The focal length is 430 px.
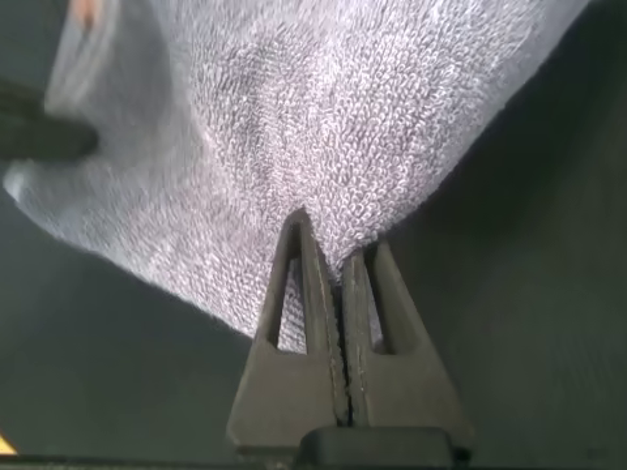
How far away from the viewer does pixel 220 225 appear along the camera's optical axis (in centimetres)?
15.6

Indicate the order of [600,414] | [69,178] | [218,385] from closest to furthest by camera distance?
[69,178], [600,414], [218,385]

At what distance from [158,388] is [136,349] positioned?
1.14 inches

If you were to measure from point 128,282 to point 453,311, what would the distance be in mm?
199

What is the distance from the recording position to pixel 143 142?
16.1 cm

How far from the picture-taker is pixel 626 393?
0.192 metres

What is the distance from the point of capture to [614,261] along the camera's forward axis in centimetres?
19.8

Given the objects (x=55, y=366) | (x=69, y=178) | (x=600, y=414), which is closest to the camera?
(x=69, y=178)

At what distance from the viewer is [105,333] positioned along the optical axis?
0.275 metres

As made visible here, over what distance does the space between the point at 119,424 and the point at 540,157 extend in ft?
0.963

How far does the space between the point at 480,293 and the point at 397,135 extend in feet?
0.413

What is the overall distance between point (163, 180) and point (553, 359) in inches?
7.59

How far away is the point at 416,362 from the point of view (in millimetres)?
80

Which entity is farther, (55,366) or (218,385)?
(55,366)

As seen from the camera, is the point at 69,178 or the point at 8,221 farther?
the point at 8,221

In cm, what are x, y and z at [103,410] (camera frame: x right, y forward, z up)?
(-14.0, 27.4, -11.8)

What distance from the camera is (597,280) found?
0.200 metres

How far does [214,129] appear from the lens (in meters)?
0.161

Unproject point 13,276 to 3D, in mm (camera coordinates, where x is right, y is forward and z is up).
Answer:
(-221, 299, -30)

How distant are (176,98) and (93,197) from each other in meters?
0.051

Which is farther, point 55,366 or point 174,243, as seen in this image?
point 55,366

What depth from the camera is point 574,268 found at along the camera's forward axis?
20.3 cm

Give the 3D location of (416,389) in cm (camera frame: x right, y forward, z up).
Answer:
(1.8, 7.6, -2.8)
